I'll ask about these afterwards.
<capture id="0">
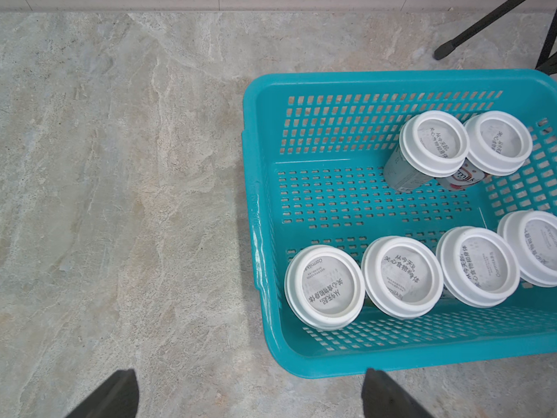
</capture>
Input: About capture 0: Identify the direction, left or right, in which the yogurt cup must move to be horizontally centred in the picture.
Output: left
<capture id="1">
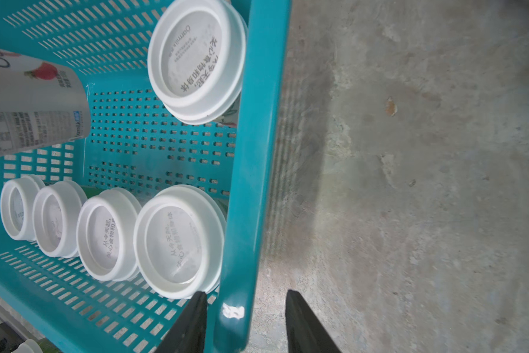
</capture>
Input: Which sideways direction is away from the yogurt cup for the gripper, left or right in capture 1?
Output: right
